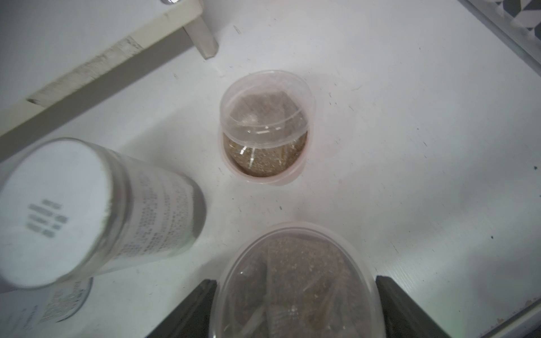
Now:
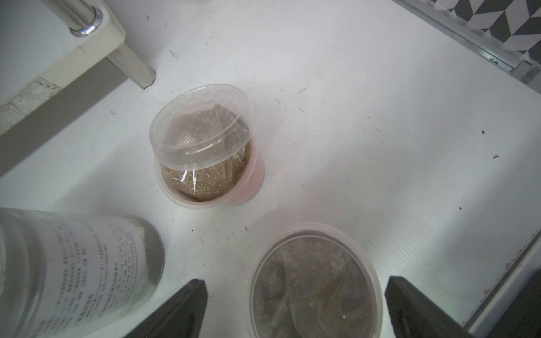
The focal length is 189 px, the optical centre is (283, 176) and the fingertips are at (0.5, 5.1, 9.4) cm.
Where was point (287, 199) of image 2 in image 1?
[323, 190]
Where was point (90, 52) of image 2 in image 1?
[172, 19]
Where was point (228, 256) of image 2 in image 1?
[261, 229]
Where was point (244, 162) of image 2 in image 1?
[296, 149]
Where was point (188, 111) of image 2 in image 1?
[255, 92]
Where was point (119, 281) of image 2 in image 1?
[174, 227]
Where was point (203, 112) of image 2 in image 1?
[268, 96]
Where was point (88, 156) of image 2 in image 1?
[151, 112]
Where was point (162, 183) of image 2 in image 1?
[223, 152]
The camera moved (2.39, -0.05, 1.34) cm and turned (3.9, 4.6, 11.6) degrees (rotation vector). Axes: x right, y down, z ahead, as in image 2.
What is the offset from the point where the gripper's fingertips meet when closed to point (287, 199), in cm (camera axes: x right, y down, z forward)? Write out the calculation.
In image 1: (323, 190)
Lens distortion: small
Corrected for the turn = (323, 190) rotated by (-3.9, -4.6, -11.6) degrees = (311, 196)
Parallax in x = 311 - 287 = 24 px
Pixels from centre = 311 - 283 = 28 px
Depth = (focal length · move right - pixels from centre · move ahead) / parallax = (189 · 2.39 - 28 · 1.34) / 24 = (451.71 - 37.52) / 24 = 414.19 / 24 = 17.3 cm
Right of the camera ≈ 0.4 cm
Down from the camera ≈ 1.9 cm
From the fingertips = (right, down, depth) - fingertips = (0.4, 1.9, 17.3) - (0.5, 5.1, 9.4) = (-0.1, -3.2, 7.9) cm
If I closed now, would that point be between the fingertips? no
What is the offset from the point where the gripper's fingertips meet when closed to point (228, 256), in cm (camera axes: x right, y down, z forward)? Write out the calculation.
In image 1: (261, 229)
Lens distortion: small
Corrected for the turn = (261, 229) rotated by (-3.9, -4.6, -11.6) degrees = (258, 249)
Parallax in x = 258 - 228 = 30 px
Pixels from centre = 258 - 283 = -25 px
Depth = (focal length · move right - pixels from centre · move ahead) / parallax = (189 · 2.39 - (-25) · 1.34) / 30 = (451.71 - (-33.5)) / 30 = 485.21 / 30 = 16.2 cm
Right of the camera ≈ -4.7 cm
Down from the camera ≈ 6.5 cm
From the fingertips = (right, down, depth) - fingertips = (-4.7, 6.5, 16.2) - (0.5, 5.1, 9.4) = (-5.2, 1.4, 6.8) cm
If I closed now, would that point be between the fingertips? no
